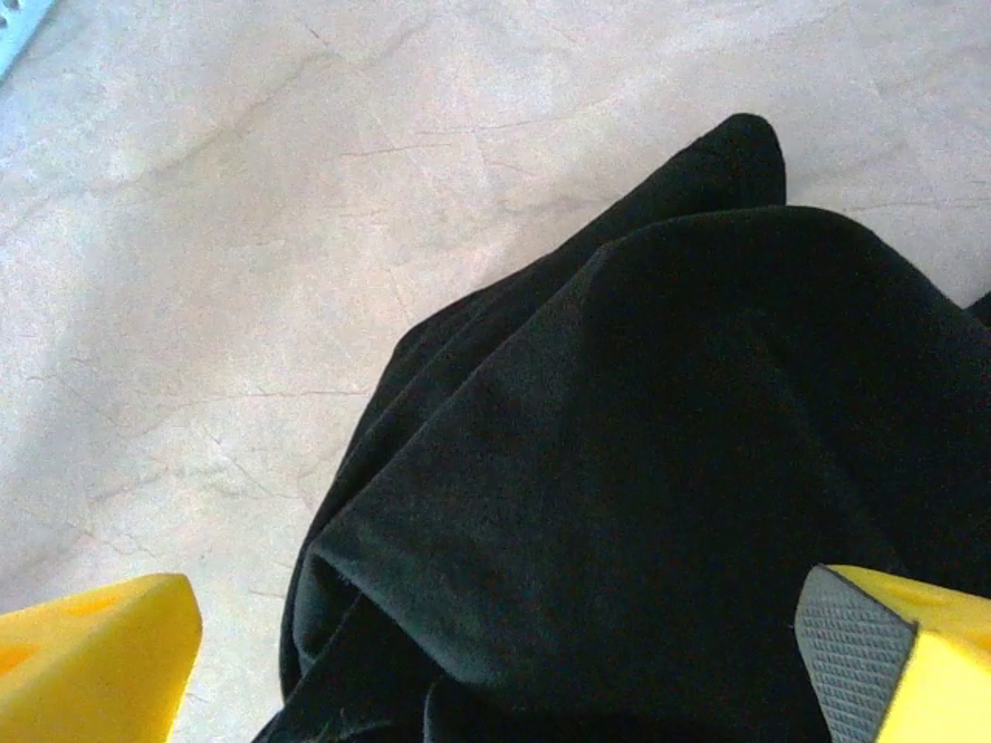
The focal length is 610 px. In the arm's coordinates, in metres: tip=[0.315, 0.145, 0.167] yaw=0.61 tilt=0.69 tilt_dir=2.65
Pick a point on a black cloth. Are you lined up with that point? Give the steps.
Black cloth: pixel (607, 463)
Spot straight below the gripper: (576, 552)
Gap right in the image: about 0.007 m
Gap up in the image: about 0.021 m
Image right, in the arm's axes = (cos(yaw), sin(yaw)) = (cos(0.61), sin(0.61)) = (0.820, 0.573)
Image up, in the arm's axes = (-sin(yaw), cos(yaw)) = (-0.573, 0.820)
Move = gap right * image right + gap up * image up = 0.007 * (0.820, 0.573) + 0.021 * (-0.573, 0.820) = (-0.006, 0.021) m
Target = tip + move = (0.315, 0.145) + (-0.006, 0.021) = (0.309, 0.166) m
Distance to move = sqrt((-0.006)^2 + 0.021^2) = 0.022 m
Lined up (within 0.02 m)? 0.022 >= 0.02, so no
